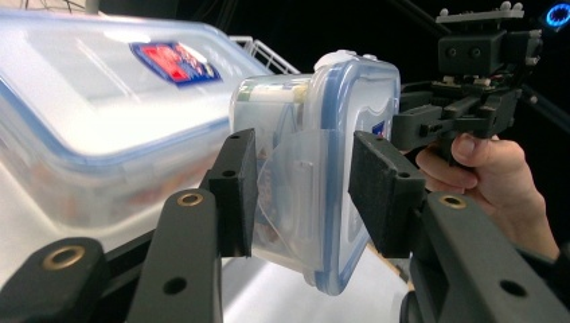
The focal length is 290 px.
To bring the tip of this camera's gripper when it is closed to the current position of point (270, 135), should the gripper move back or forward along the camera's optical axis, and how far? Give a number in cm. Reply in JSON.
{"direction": "forward", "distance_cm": 2.3}

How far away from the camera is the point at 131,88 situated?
0.551 feet

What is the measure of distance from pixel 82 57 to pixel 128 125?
5.6 cm

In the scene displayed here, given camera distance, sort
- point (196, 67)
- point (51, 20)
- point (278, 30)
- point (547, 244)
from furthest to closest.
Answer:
point (278, 30), point (547, 244), point (196, 67), point (51, 20)

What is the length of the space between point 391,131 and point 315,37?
47.99 inches

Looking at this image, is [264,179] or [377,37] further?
[377,37]

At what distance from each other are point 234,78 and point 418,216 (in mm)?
194

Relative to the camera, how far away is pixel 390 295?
53.4cm

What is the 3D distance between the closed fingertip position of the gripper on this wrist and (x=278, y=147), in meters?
0.025

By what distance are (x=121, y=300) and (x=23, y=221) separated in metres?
0.369

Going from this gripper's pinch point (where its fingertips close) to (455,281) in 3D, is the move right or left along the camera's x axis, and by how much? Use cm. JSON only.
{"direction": "right", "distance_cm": 2.4}

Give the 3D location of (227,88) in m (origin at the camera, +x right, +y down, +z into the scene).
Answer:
(-0.043, -0.055, 0.220)

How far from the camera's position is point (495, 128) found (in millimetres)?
206

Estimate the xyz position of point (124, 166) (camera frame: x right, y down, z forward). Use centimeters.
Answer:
(-7.4, 0.2, 13.4)

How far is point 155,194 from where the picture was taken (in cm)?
17.6

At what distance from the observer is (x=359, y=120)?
0.446 feet

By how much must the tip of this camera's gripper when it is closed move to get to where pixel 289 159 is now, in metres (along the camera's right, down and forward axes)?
(-0.008, -0.003, 0.016)

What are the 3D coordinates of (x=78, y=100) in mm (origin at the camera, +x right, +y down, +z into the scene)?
(-103, -31, 145)

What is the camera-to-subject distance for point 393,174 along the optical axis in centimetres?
8.0

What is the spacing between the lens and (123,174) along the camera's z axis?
136mm

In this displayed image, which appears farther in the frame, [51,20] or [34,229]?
[34,229]

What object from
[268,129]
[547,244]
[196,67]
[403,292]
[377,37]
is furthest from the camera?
[377,37]

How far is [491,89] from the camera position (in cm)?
22.4

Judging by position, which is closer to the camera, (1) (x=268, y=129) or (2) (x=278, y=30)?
(1) (x=268, y=129)

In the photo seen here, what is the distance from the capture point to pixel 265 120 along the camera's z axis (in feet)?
0.448

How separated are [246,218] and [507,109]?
22.8 centimetres

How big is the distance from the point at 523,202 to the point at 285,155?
0.246 meters
